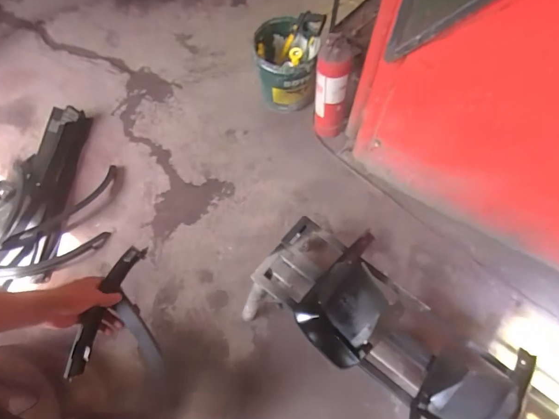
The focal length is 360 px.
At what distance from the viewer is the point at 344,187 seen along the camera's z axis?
1.582 metres

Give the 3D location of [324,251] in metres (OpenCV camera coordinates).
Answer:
(0.178, 0.171, 1.437)

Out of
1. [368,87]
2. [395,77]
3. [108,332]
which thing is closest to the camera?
[108,332]

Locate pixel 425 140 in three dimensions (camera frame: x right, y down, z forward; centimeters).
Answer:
(56.2, -26.0, 141.5)

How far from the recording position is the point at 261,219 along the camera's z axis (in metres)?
1.527

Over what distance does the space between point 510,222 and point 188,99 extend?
1516mm

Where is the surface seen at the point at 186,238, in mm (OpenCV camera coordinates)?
(-390, 124, 1495)

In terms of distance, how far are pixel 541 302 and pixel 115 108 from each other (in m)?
2.043

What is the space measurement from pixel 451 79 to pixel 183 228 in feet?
3.701

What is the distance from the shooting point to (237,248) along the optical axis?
1.471 meters

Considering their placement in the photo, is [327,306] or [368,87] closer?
[327,306]

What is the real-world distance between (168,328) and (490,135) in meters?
1.335

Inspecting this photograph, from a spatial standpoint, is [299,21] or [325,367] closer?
[325,367]

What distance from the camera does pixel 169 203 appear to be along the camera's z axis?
62.27 inches

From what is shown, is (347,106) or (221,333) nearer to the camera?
(221,333)

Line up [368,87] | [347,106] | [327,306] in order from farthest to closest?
[347,106], [368,87], [327,306]

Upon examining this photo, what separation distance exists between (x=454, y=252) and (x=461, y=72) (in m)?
0.665

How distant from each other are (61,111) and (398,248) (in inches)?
62.52

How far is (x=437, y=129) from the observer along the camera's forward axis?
1.357 m

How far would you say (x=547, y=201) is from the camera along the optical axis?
1.324m

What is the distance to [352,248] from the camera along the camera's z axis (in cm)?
107.7

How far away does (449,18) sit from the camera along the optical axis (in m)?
0.982

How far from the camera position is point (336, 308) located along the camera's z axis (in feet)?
3.226
